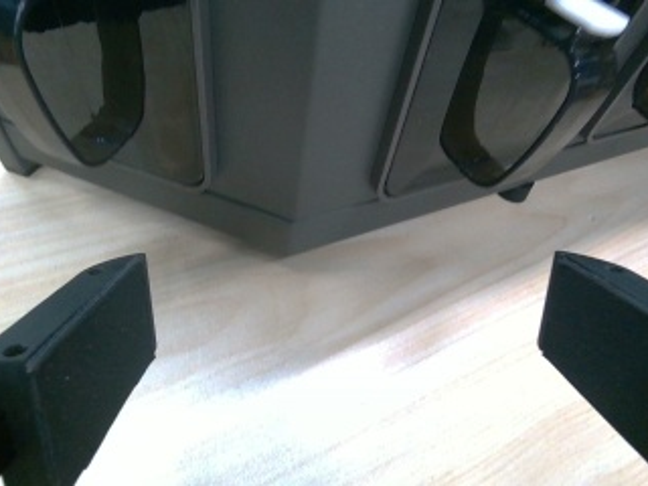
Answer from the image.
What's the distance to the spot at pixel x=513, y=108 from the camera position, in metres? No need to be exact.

~0.13 metres

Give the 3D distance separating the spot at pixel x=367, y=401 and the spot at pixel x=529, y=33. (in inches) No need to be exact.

~5 inches

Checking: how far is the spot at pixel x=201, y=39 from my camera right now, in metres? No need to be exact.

~0.10 metres

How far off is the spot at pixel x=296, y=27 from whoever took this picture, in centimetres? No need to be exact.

~10 centimetres

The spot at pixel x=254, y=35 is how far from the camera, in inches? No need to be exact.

~4 inches

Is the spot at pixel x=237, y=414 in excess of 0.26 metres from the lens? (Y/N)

N

